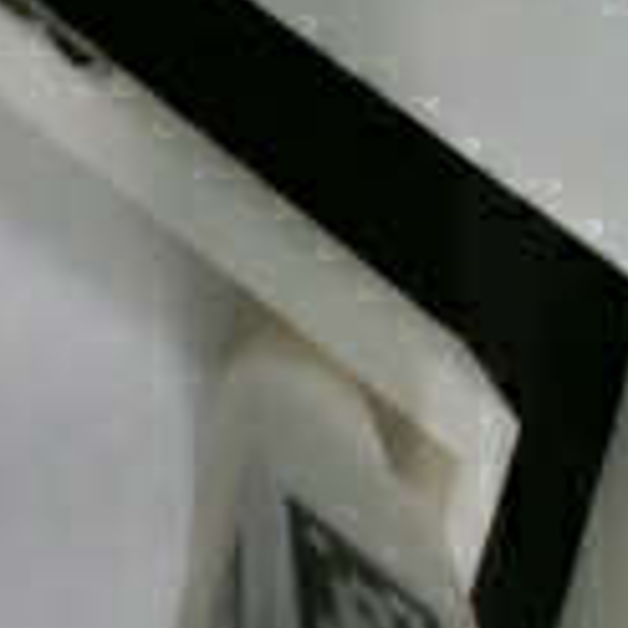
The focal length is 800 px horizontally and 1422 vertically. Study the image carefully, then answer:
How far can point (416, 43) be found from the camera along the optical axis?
115 millimetres

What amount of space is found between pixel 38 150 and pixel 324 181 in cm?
5.0

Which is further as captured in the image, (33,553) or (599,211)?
(33,553)

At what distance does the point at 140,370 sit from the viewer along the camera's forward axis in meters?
0.14

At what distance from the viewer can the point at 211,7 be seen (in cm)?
13.9

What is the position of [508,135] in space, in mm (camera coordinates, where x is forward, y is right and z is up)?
(117, 28, 15)

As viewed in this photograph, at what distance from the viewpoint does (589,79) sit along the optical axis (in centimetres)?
11.7

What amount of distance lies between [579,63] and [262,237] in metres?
0.05

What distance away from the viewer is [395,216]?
147 mm

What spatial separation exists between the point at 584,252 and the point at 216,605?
8.8cm

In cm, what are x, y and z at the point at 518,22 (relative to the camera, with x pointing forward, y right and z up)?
(11.5, 2.9, 2.3)

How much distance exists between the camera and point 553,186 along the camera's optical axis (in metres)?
0.12

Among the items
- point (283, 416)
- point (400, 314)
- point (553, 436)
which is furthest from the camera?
point (553, 436)

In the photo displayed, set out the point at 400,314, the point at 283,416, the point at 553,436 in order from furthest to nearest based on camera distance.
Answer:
the point at 553,436 > the point at 400,314 > the point at 283,416

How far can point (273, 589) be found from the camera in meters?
0.07

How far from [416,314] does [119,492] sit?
0.06 metres

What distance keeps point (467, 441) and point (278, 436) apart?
0.03m

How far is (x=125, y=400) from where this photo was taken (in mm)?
145

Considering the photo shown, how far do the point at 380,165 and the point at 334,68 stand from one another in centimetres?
1.3

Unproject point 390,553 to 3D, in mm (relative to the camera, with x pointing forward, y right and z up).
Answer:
(97, 9, -16)

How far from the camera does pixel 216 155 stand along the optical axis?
0.440 feet

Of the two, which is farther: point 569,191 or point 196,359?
point 196,359
